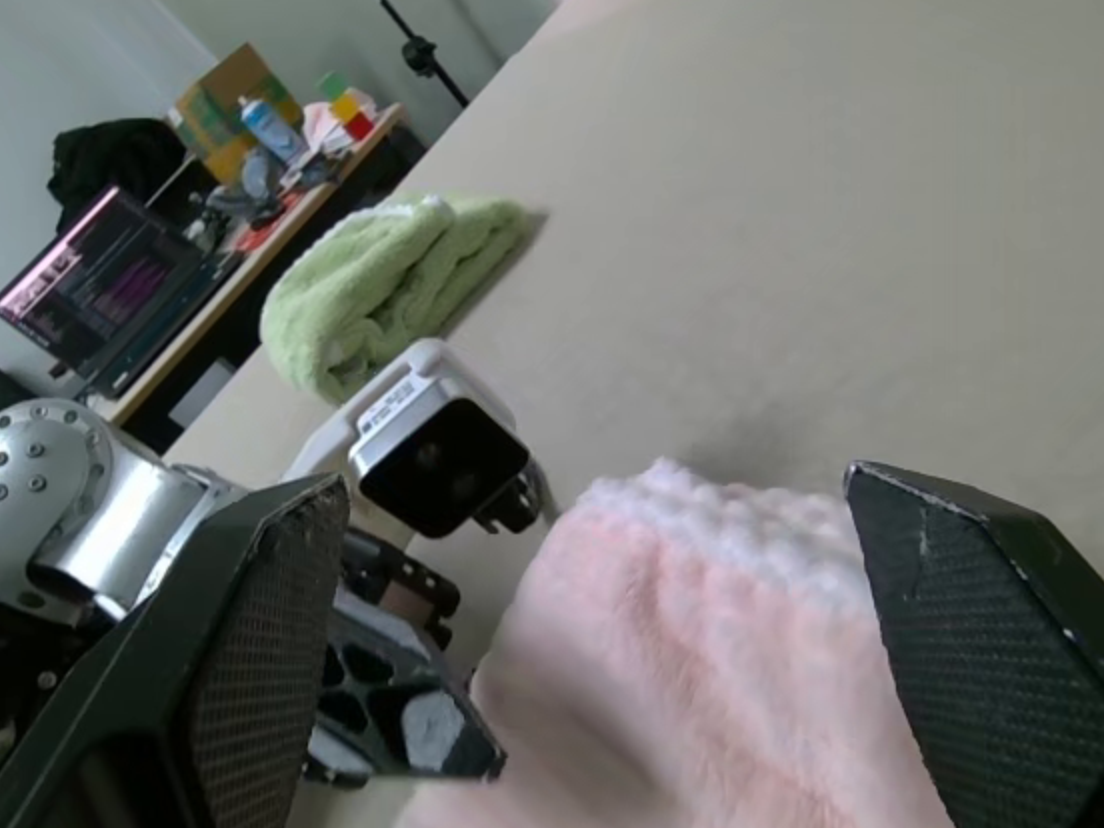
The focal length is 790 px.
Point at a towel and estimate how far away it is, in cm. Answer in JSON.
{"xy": [379, 287], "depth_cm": 45.2}
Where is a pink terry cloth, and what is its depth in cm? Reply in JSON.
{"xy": [685, 689], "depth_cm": 17.2}
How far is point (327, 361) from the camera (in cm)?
44.4
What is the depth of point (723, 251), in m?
0.323
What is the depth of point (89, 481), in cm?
25.5
